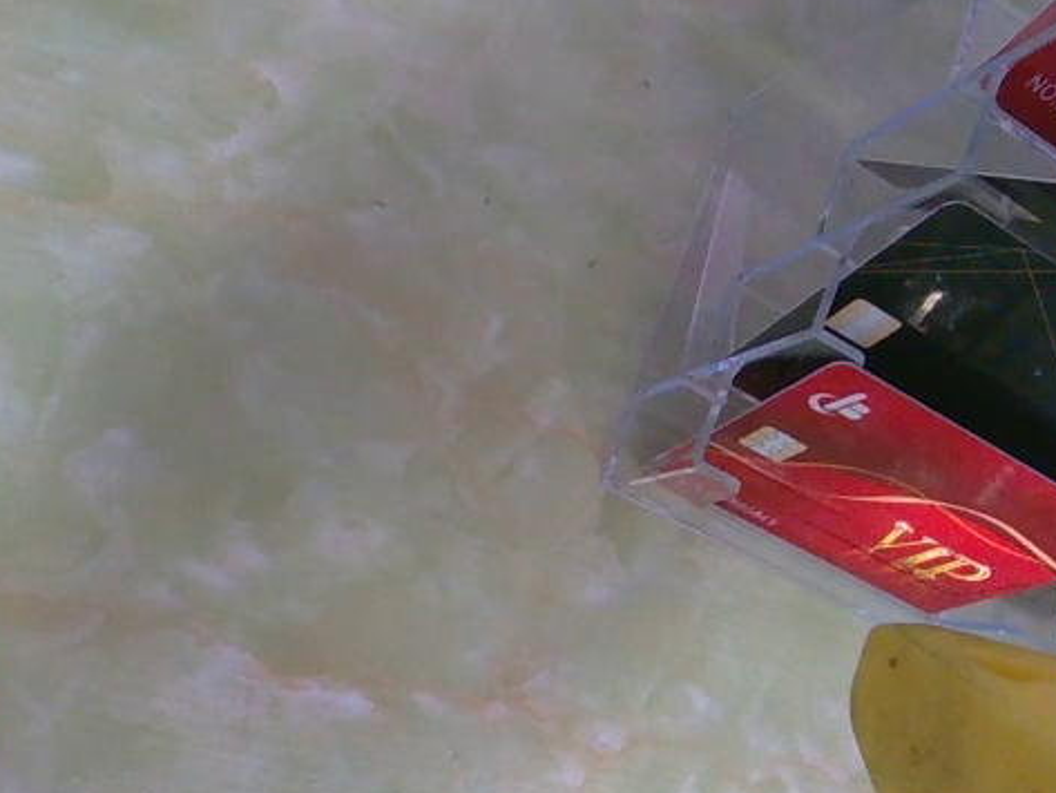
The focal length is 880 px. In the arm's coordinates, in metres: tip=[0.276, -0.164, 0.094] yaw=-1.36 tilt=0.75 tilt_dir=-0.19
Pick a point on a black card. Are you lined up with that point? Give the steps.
Black card: pixel (985, 329)
Where the gripper would land if lowered vertically: (278, 555)
Error right in the image ≈ 0.114 m
Error up in the image ≈ 0.042 m
Image right, in the arm's axes = (cos(yaw), sin(yaw)) = (cos(-1.36), sin(-1.36)) = (0.209, -0.978)
Image up, in the arm's axes = (-sin(yaw), cos(yaw)) = (0.978, 0.209)
Move = error right × image right + error up × image up = 0.114 × (0.209, -0.978) + 0.042 × (0.978, 0.209) = (0.065, -0.103) m
Goal = tip + move = (0.276, -0.164) + (0.065, -0.103) = (0.341, -0.267) m
Distance to move = √(0.065² + (-0.103)²) = 0.122 m
Lined up (within 0.02 m)? 0.122 ≥ 0.02, so no
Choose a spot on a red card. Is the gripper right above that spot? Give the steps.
Red card: pixel (909, 508)
Where the gripper would land if lowered vertically: (278, 555)
Error right in the image ≈ 0.125 m
Error up in the image ≈ 0.009 m
Image right, in the arm's axes = (cos(yaw), sin(yaw)) = (cos(-1.36), sin(-1.36)) = (0.209, -0.978)
Image up, in the arm's axes = (-sin(yaw), cos(yaw)) = (0.978, 0.209)
Move = error right × image right + error up × image up = 0.125 × (0.209, -0.978) + 0.009 × (0.978, 0.209) = (0.035, -0.120) m
Goal = tip + move = (0.276, -0.164) + (0.035, -0.120) = (0.311, -0.284) m
Distance to move = √(0.035² + (-0.120)²) = 0.125 m
Lined up (within 0.02 m)? 0.125 ≥ 0.02, so no
